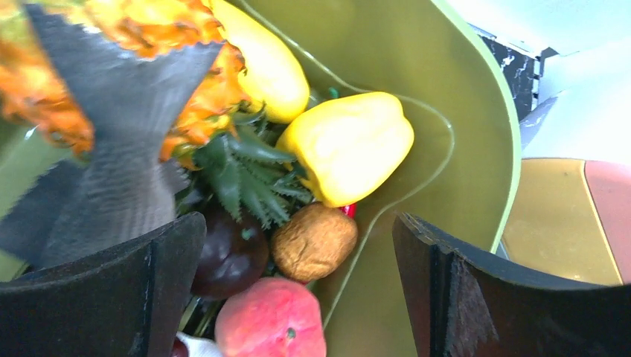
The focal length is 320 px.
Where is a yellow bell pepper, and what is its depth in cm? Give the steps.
Pixel: (349, 137)
Endpoints: (323, 102), (380, 184)
Size in pixels = sqrt((380 - 323)**2 + (184 - 102)**2) = 100 px
Physical size ~ 6.7 cm
Distance = focal length * physical size / size in pixels = 320 * 6.7 / 100 = 21.4 cm
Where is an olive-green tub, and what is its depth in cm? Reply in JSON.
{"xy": [399, 47], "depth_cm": 20.9}
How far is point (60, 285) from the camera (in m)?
0.066
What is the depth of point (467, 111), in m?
0.204
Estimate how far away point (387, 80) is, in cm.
23.6
